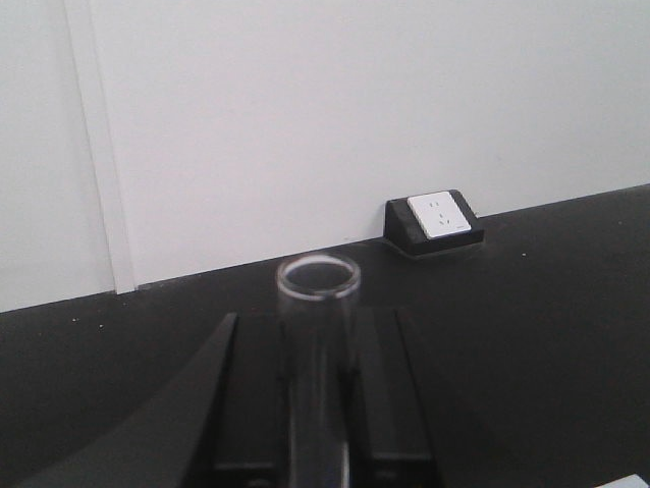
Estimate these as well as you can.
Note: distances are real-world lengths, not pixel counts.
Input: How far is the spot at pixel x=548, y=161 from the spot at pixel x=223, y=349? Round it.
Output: 103 cm.
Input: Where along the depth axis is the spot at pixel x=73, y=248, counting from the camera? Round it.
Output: 67 cm.
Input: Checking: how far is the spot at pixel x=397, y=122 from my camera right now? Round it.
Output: 82 cm.
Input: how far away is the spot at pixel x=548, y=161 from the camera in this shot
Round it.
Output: 100 cm.
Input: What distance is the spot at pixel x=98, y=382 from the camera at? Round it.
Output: 55 cm.
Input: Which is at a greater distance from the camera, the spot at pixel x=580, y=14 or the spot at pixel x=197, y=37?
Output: The spot at pixel x=580, y=14.
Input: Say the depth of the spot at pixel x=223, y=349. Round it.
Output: 10 cm.
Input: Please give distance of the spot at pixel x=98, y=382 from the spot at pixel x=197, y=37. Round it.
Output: 43 cm.
